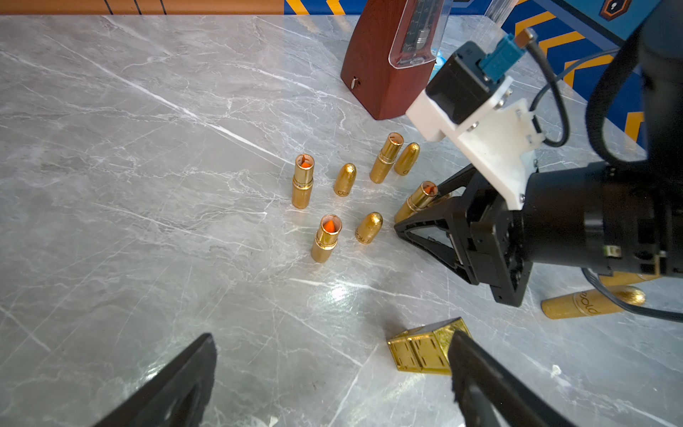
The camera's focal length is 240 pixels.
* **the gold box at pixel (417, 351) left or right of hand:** Right.
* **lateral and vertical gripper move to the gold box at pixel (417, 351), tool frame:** 56 mm right, 65 mm down.
